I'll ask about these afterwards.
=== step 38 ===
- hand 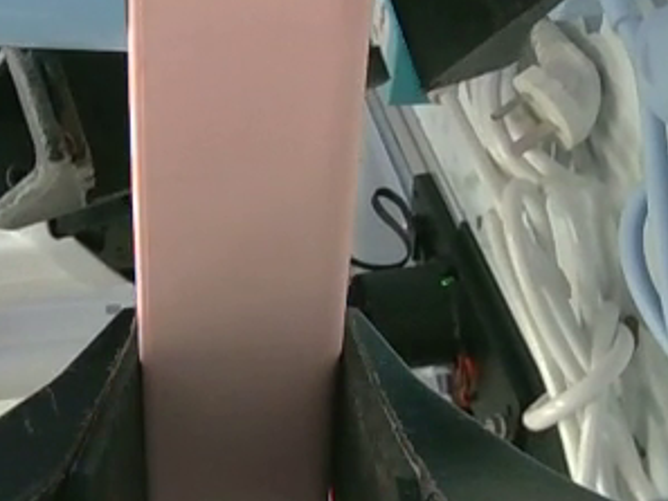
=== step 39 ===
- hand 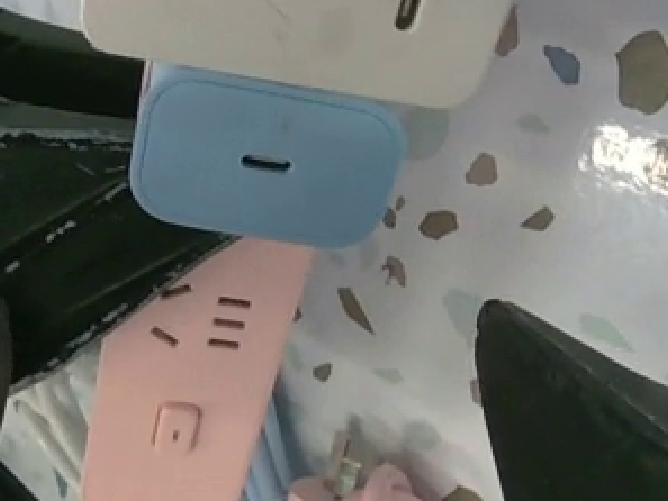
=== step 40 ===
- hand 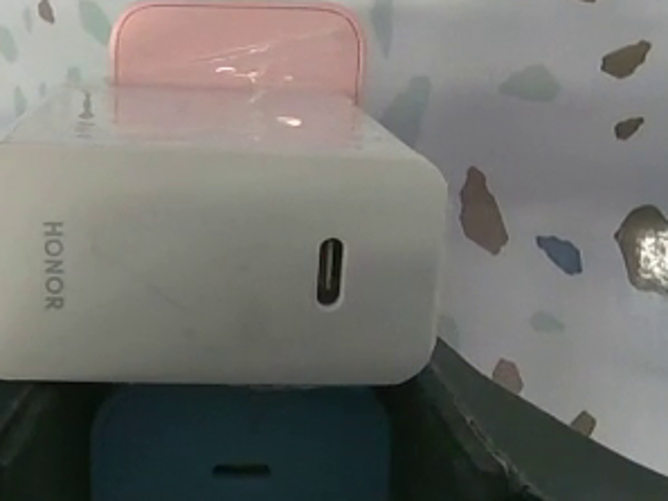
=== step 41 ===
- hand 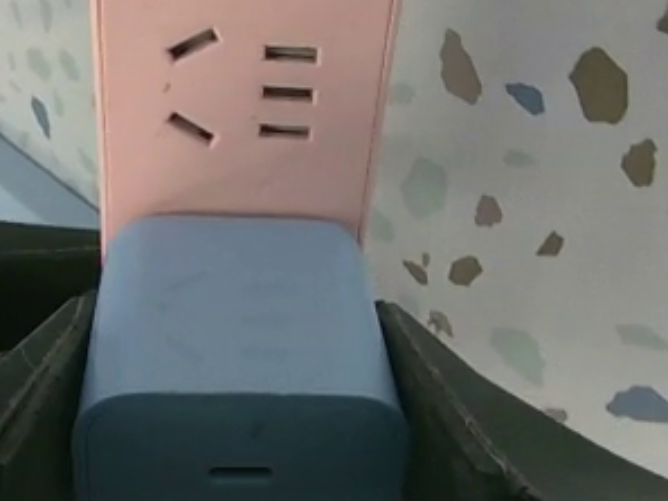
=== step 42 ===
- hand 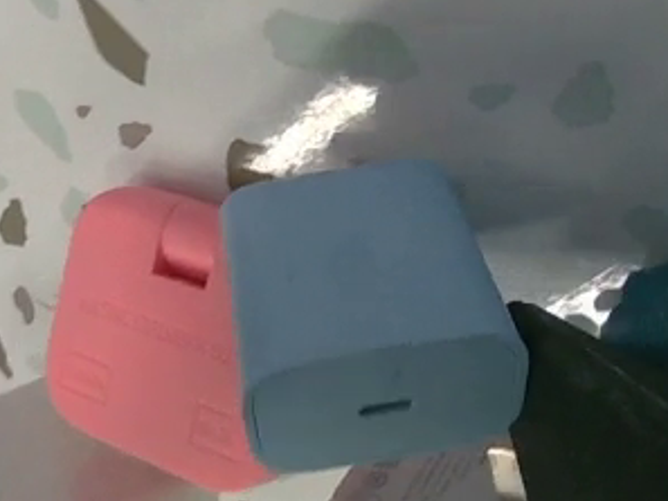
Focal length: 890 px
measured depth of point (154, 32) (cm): 18.4
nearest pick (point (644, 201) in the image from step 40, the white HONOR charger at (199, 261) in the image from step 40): white HONOR charger at (199, 261) in the image from step 40
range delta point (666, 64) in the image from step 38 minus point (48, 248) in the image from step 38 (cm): -10.7
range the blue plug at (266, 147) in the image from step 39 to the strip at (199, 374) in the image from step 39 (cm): 9.1
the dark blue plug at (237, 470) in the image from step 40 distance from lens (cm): 11.9
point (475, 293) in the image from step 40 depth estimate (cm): 22.3
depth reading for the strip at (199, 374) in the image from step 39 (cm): 21.2
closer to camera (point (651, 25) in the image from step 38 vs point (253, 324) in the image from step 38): point (253, 324) in the image from step 38
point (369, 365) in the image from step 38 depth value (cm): 11.2
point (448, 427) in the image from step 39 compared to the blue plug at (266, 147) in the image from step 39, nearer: blue plug at (266, 147) in the image from step 39
